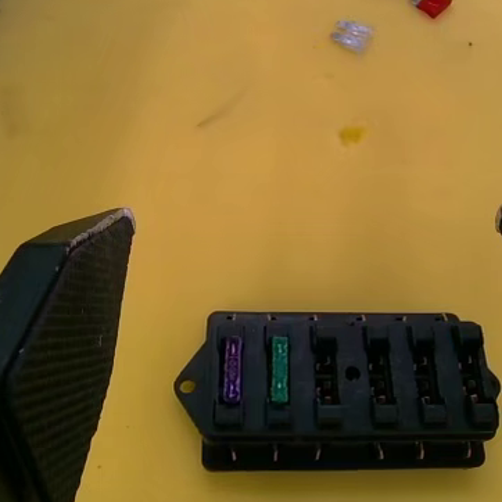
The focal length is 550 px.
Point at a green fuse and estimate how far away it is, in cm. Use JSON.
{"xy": [279, 341], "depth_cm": 17.5}
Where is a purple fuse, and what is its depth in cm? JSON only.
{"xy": [230, 344], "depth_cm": 17.5}
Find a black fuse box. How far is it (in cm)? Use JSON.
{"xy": [283, 390], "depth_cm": 16.6}
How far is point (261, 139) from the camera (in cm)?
24.8
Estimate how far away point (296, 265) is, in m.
0.219
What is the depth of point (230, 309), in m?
0.210
